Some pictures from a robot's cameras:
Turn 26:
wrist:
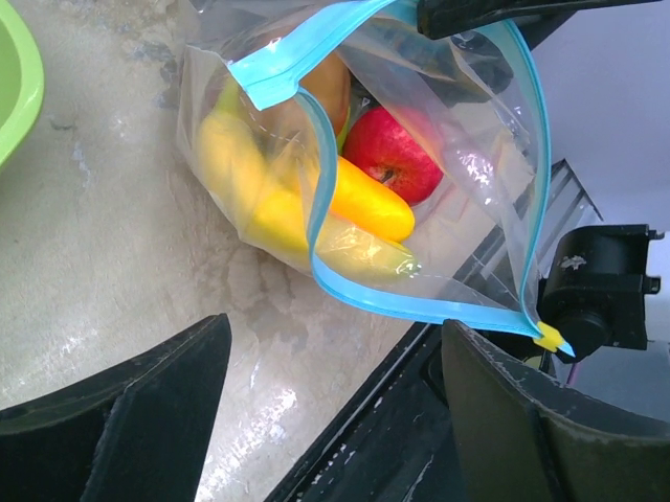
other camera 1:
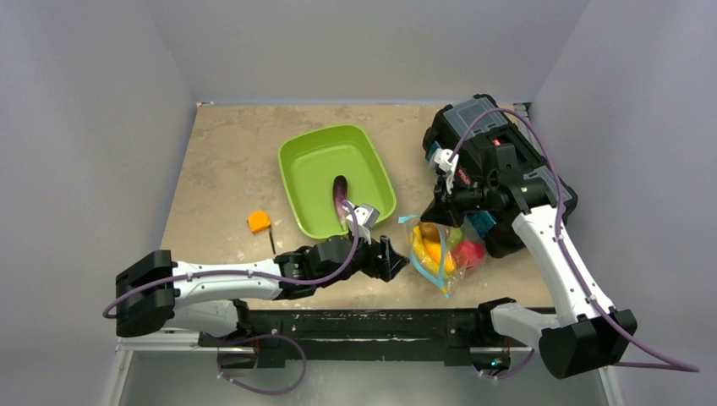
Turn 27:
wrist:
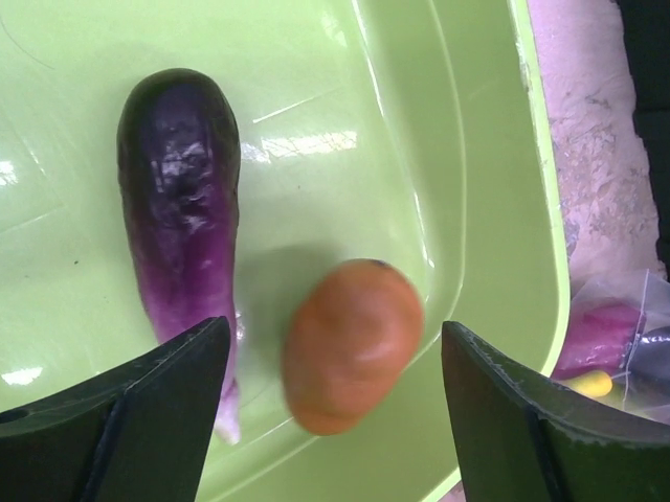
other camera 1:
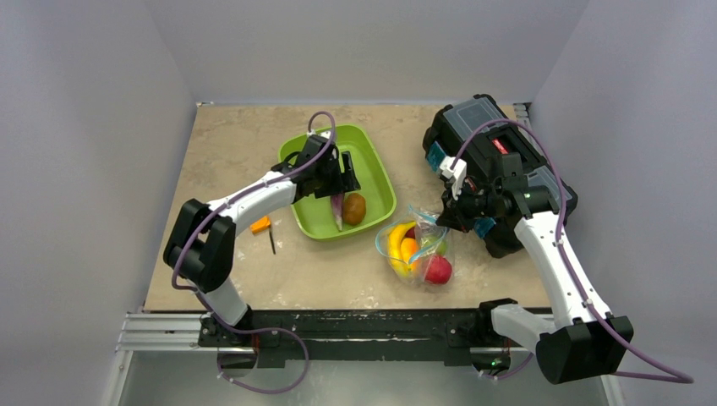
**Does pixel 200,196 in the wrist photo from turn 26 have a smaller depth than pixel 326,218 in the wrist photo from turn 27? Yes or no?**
No

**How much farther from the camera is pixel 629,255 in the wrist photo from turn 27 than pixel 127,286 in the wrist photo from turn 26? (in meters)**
0.088

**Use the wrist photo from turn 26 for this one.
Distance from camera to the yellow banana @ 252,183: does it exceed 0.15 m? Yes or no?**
Yes

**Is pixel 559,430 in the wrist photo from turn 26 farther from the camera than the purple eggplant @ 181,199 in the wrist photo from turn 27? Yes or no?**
No

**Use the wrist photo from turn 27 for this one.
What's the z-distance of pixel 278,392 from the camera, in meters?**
0.247

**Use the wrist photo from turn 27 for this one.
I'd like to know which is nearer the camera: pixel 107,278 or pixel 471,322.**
pixel 107,278

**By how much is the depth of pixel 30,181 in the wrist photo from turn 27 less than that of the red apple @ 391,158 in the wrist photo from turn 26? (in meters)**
0.135

